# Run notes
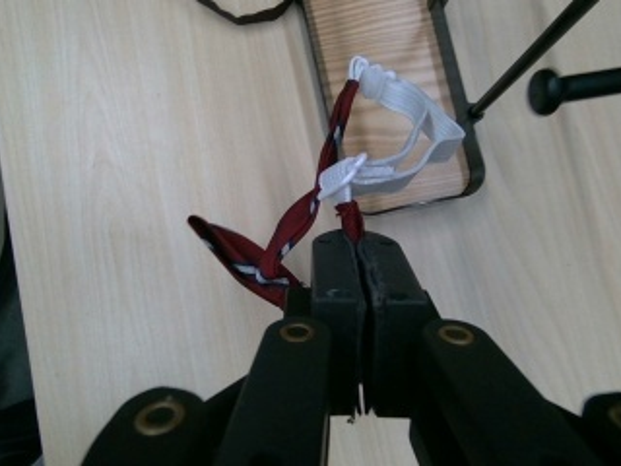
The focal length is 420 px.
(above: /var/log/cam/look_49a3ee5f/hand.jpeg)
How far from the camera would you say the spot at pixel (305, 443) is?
4.9 cm
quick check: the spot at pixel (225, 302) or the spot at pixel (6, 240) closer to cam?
the spot at pixel (225, 302)
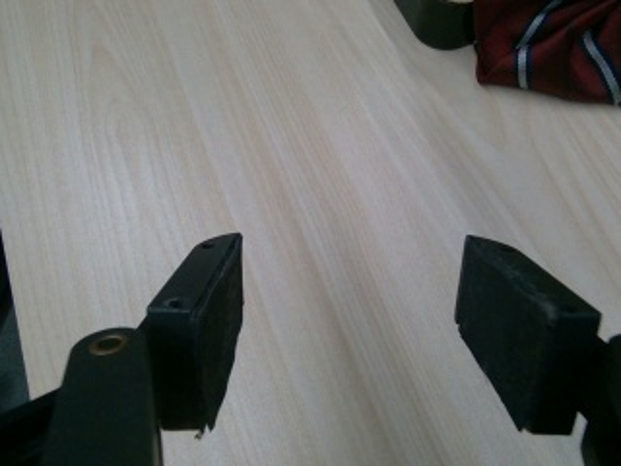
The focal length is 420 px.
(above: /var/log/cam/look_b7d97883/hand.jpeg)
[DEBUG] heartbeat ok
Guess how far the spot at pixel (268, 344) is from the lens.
17.8 cm
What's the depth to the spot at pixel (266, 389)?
17.3 cm
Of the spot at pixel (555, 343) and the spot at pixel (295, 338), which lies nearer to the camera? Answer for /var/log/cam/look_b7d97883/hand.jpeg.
the spot at pixel (555, 343)
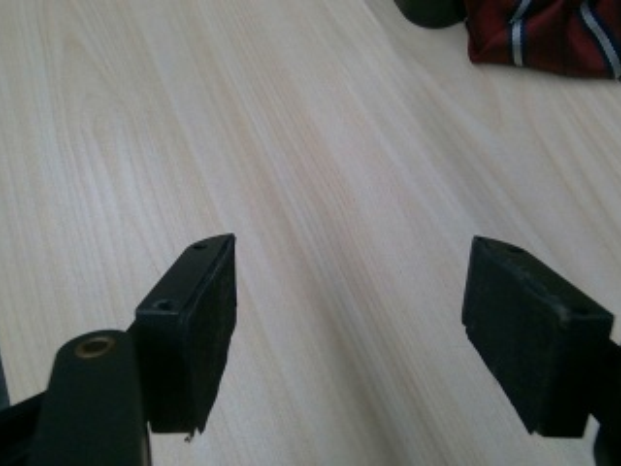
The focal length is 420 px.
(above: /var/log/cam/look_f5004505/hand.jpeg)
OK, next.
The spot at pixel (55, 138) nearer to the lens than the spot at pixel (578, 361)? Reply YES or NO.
NO
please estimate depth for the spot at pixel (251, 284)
17.7 cm
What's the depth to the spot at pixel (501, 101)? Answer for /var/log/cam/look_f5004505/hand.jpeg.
19.4 cm
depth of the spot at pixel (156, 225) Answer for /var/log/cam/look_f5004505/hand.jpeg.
18.6 cm
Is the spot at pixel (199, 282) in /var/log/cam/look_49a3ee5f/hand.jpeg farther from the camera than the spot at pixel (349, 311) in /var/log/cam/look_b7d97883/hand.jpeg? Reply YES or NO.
YES
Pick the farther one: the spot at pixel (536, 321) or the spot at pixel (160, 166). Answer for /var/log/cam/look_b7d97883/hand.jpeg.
the spot at pixel (160, 166)
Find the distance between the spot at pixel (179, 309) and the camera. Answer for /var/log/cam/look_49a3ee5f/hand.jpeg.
29.1 cm
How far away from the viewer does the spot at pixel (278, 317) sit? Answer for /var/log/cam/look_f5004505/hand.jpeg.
17.2 cm
